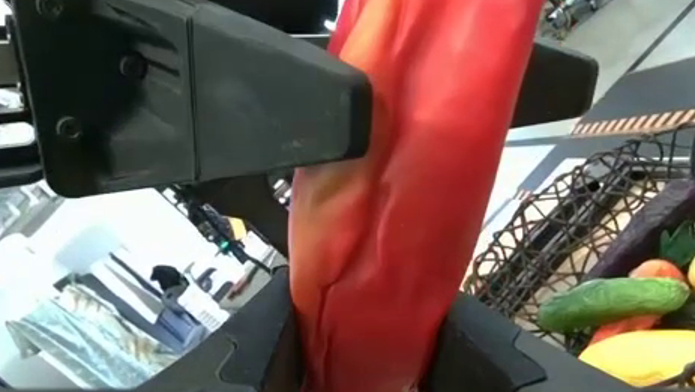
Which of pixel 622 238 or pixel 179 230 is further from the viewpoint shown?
pixel 179 230

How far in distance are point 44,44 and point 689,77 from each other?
286.6cm

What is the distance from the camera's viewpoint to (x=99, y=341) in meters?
4.515

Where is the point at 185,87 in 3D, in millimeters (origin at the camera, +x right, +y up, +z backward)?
(-32, 21, -93)

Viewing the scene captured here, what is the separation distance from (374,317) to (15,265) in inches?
224.95

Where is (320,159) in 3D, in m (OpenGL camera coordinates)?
(-0.004, 0.005, -0.074)

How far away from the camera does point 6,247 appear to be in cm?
467.3

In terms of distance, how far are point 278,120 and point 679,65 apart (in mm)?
3025

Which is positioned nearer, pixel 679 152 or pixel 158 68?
pixel 158 68

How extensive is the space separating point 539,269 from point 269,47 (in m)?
0.633

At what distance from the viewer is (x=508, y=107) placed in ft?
0.240

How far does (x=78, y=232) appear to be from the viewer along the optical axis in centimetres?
489.7

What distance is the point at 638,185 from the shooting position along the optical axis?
628 millimetres

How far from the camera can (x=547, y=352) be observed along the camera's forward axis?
6.9cm

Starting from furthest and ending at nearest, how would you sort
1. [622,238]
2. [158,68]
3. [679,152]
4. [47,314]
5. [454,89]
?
[47,314] > [679,152] > [622,238] > [158,68] > [454,89]

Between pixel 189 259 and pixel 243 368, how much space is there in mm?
5049

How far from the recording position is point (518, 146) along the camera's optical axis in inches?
130.49

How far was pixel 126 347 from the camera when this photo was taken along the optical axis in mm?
4647

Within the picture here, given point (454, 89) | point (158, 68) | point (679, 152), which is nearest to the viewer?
point (454, 89)

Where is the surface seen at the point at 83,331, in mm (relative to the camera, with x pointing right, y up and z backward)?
(-2564, -1311, -4503)

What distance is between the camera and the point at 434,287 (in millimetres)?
78

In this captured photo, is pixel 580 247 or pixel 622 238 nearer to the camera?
pixel 622 238

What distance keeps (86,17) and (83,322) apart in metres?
5.321
